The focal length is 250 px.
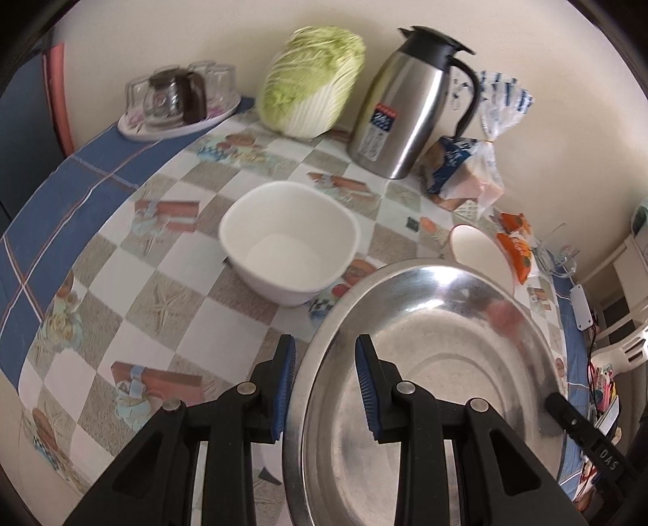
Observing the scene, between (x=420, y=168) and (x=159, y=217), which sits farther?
(x=420, y=168)

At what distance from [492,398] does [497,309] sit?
0.07 meters

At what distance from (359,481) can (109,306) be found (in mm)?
255

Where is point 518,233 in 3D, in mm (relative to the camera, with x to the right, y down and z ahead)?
(399, -91, 385)

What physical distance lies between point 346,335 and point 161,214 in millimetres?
257

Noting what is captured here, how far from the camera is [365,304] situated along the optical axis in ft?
0.42

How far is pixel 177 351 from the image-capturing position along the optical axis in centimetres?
18.1

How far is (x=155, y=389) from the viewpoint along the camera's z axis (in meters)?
0.16

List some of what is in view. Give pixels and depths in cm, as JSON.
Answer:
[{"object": "steel thermos", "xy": [409, 105], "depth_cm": 28.4}, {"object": "cabbage", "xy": [312, 77], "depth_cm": 26.4}, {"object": "white square bowl", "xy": [290, 250], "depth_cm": 26.2}, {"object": "large steel basin", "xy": [437, 364], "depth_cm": 14.7}]

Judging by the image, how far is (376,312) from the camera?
0.14 meters

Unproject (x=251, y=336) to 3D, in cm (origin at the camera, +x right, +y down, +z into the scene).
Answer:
(-6.3, 5.1, 20.8)

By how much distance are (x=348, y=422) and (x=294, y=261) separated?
0.574 feet

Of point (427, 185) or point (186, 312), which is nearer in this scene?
point (186, 312)

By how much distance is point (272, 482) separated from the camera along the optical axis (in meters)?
0.15

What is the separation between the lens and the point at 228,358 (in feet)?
0.63

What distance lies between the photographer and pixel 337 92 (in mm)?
296

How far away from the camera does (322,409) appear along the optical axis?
112mm

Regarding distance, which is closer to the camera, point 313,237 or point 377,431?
point 377,431
